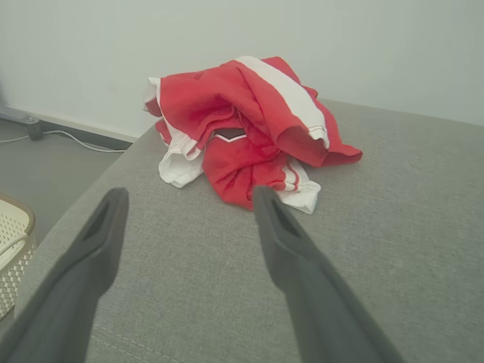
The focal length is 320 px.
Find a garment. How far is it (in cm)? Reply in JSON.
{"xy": [246, 124], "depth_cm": 31.7}
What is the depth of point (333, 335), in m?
0.060
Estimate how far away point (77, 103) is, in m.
1.068
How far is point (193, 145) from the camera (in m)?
0.318
